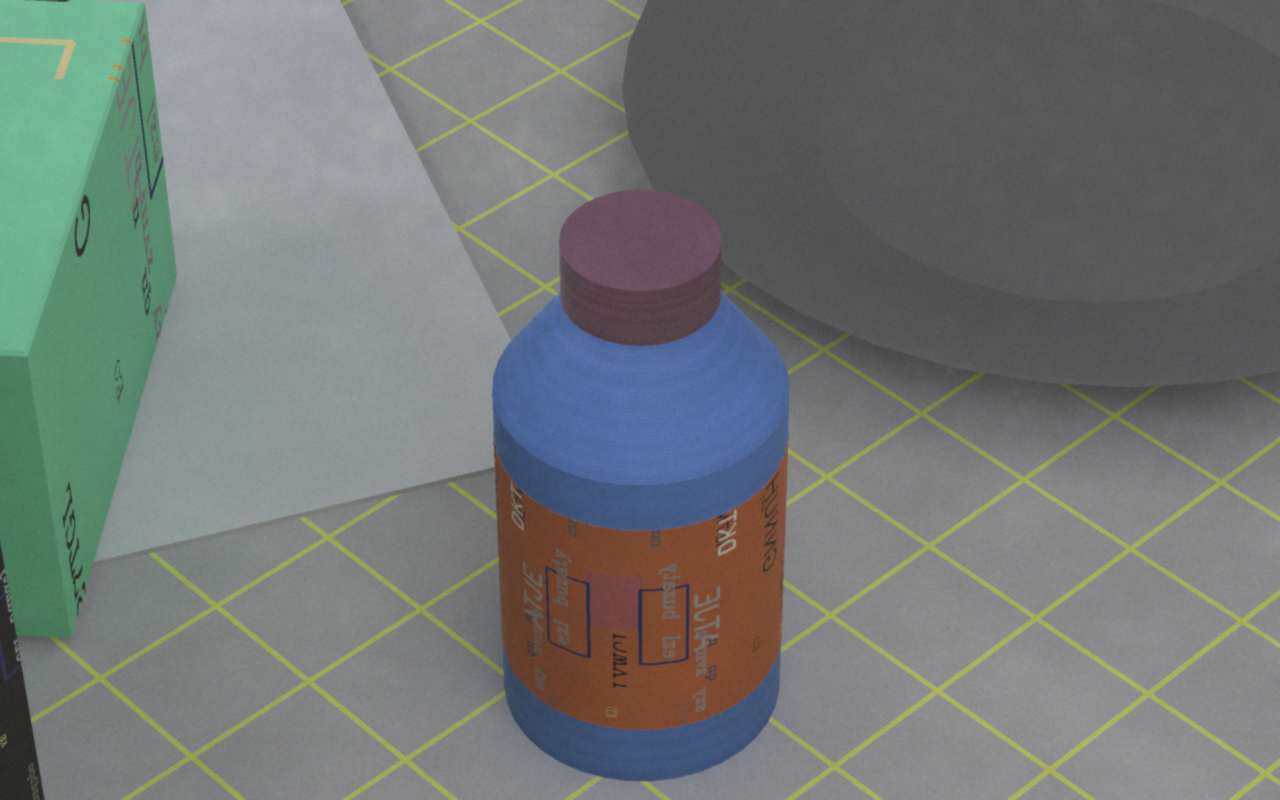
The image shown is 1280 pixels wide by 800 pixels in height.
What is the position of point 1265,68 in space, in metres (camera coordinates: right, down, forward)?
(0.157, -0.083, 0.865)

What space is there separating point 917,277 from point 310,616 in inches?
6.67

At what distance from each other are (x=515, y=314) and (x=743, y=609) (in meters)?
0.152

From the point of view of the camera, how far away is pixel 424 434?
0.766 metres

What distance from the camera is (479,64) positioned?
0.874m

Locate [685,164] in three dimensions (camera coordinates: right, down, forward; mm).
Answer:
(11, -56, 815)

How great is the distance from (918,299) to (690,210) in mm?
155

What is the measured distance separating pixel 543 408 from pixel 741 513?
0.141ft

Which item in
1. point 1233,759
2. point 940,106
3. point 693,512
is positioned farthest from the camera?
point 940,106

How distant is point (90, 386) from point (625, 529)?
140 mm

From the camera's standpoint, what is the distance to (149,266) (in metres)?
0.775

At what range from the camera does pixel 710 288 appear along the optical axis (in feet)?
2.074

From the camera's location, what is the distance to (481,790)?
0.687m

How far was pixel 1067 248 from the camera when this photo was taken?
2.660ft

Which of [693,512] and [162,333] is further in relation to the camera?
[162,333]

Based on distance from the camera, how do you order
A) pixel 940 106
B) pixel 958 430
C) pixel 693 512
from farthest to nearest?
pixel 940 106
pixel 958 430
pixel 693 512

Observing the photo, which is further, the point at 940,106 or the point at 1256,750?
the point at 940,106

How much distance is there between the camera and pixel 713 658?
67.1 centimetres

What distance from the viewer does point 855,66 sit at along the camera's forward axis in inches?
34.10

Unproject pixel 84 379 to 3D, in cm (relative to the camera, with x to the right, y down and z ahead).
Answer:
(-11.5, -0.4, 71.6)

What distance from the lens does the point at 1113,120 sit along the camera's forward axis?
84.9cm
